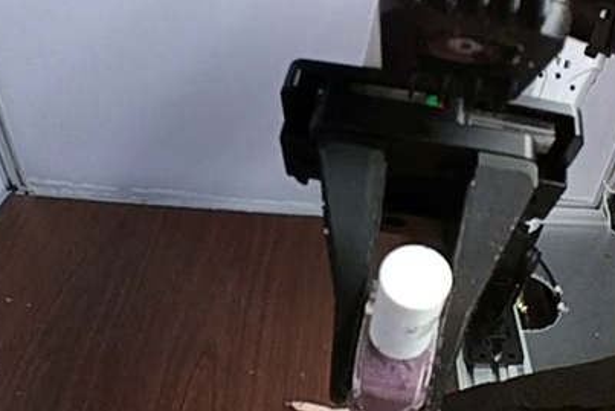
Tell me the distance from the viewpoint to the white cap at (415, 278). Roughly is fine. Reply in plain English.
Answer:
The photo places the white cap at (415, 278) at a depth of 11cm.
